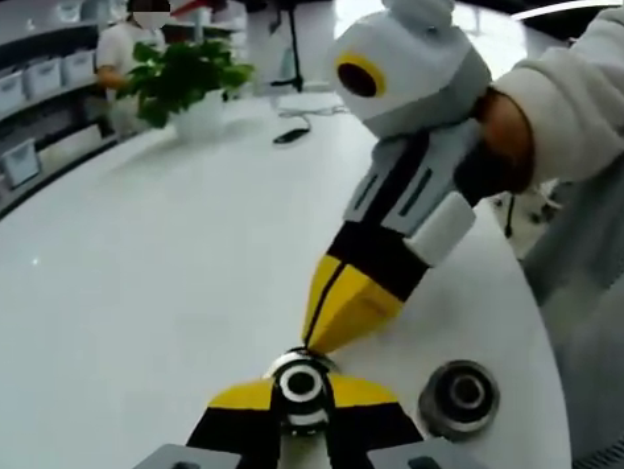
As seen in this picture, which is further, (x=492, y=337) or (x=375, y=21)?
(x=492, y=337)

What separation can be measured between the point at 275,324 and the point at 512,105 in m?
0.192

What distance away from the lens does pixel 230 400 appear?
0.258 feet

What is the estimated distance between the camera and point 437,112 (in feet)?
0.375

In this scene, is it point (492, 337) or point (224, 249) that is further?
point (224, 249)

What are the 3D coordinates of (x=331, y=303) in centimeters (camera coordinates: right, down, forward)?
(0.9, 3.1, 12.4)

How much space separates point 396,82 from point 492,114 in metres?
0.052

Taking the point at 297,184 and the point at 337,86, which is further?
the point at 297,184

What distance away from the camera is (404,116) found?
0.131 meters

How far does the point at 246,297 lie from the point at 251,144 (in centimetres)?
44.4

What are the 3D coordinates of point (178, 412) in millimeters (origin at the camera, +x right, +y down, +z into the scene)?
(-72, 96, 117)

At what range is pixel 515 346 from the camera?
138 millimetres

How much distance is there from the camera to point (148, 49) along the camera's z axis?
508mm

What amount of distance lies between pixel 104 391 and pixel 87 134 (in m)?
2.516

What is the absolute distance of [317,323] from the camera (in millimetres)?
127

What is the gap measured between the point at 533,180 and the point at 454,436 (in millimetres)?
146

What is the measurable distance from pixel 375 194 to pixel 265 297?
0.341 feet

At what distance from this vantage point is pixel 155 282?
21.0 cm

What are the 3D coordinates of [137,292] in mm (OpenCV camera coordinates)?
(-146, 47, 199)

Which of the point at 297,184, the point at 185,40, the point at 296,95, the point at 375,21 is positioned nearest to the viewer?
the point at 375,21

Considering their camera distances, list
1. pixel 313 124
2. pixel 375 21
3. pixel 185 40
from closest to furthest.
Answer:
pixel 375 21, pixel 313 124, pixel 185 40

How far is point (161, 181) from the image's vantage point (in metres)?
0.424

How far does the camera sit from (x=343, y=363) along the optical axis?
145mm
